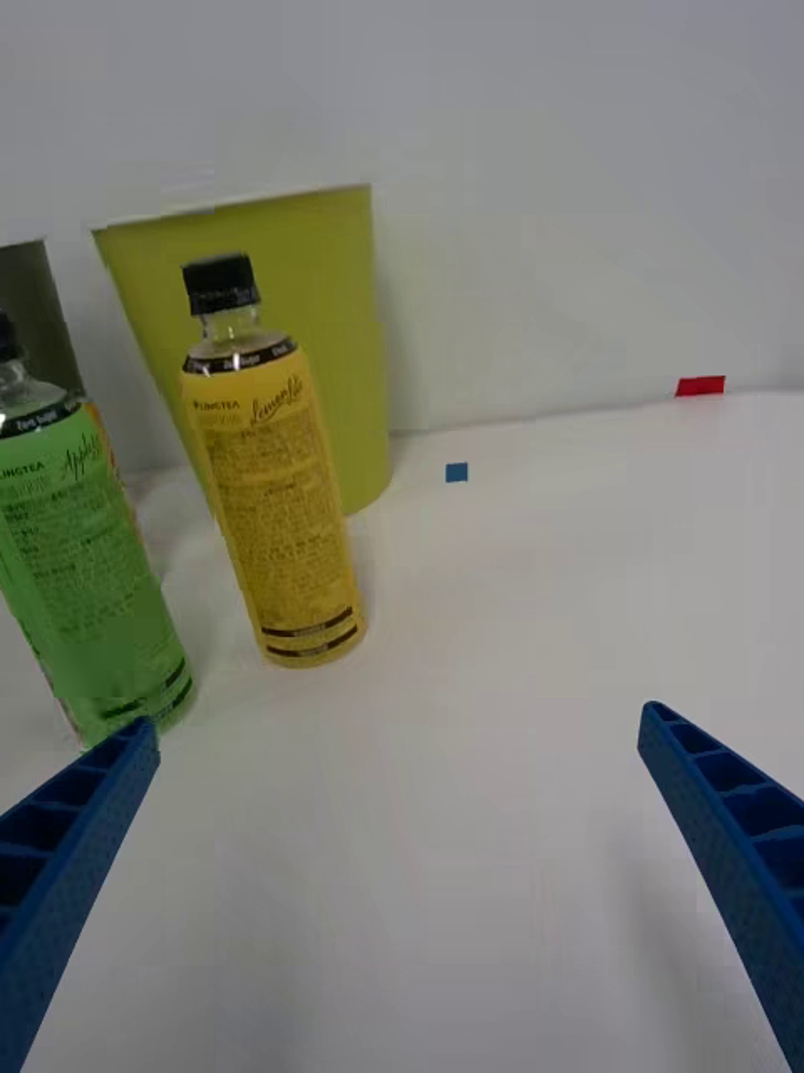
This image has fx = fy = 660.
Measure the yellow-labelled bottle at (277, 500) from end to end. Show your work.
Physical size ~ 20.6 cm
Endpoints: (213, 258), (321, 663)
Size in pixels = sqrt((321 - 213)**2 + (663 - 258)**2) = 419 px
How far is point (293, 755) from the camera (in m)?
0.305
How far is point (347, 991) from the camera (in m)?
0.211
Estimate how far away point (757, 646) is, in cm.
32.1
